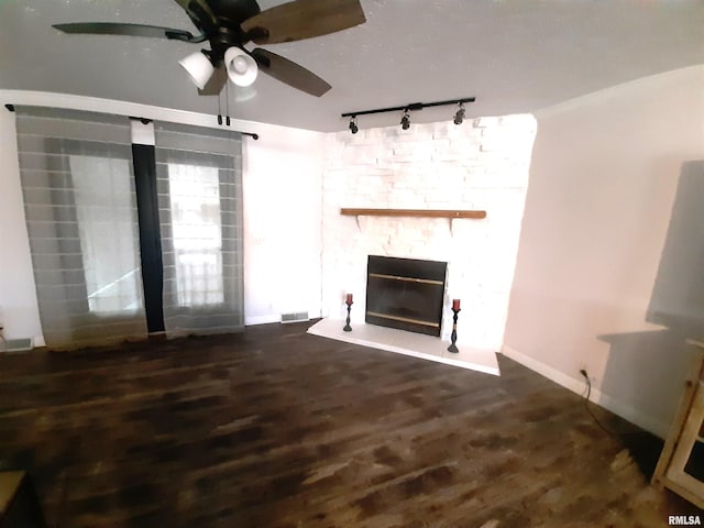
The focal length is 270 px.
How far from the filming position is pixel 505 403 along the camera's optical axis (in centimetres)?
213

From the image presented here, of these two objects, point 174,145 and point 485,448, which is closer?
point 485,448

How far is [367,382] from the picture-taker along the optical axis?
236 centimetres

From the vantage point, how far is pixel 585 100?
2131mm

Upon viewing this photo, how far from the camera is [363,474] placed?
4.95ft

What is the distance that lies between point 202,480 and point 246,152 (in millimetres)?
2947

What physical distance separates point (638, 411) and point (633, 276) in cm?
94

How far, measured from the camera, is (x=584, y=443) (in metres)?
1.75

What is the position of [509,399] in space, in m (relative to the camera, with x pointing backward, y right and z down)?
(-2.17, 1.24, 1.07)

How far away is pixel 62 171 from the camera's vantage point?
96.1 inches

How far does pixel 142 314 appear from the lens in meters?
2.90

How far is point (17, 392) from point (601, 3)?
14.0 feet

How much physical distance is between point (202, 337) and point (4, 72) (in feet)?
8.53

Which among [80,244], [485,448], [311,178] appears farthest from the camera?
[311,178]

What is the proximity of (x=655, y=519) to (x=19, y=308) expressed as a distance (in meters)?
4.81

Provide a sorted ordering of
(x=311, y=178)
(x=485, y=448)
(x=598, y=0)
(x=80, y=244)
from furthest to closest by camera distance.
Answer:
(x=311, y=178) → (x=80, y=244) → (x=485, y=448) → (x=598, y=0)

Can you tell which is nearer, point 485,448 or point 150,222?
point 485,448

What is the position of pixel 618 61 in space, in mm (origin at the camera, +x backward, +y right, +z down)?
(-1653, 1604, -1220)

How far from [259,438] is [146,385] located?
116 cm

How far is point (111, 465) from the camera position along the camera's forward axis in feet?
4.95

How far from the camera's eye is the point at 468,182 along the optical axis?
2789 millimetres

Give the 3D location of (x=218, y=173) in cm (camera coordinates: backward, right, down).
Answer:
(-288, -140, -95)
